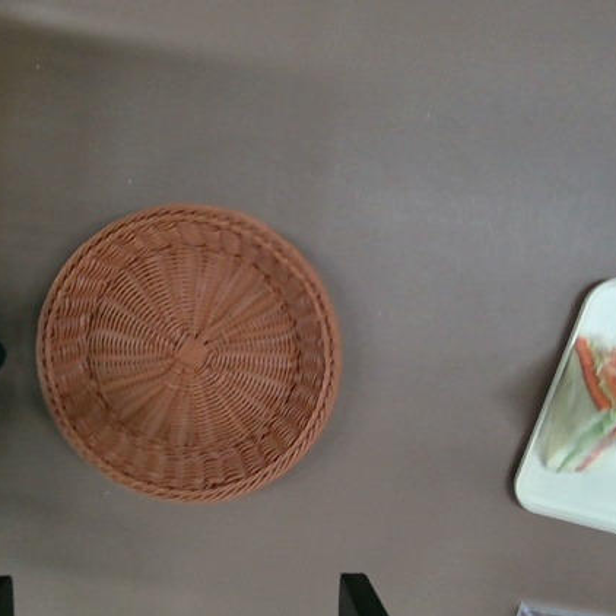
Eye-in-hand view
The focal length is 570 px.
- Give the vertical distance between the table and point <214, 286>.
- 0.6 inches
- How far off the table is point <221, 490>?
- 2.2 inches
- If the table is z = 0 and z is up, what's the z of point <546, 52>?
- 0.0 inches
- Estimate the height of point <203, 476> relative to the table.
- 1.5 inches
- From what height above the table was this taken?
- 23.2 inches
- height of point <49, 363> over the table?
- 2.0 inches
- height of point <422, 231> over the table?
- 0.0 inches
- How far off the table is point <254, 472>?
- 1.9 inches
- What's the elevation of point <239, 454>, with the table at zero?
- 1.0 inches
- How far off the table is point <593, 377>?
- 2.0 inches
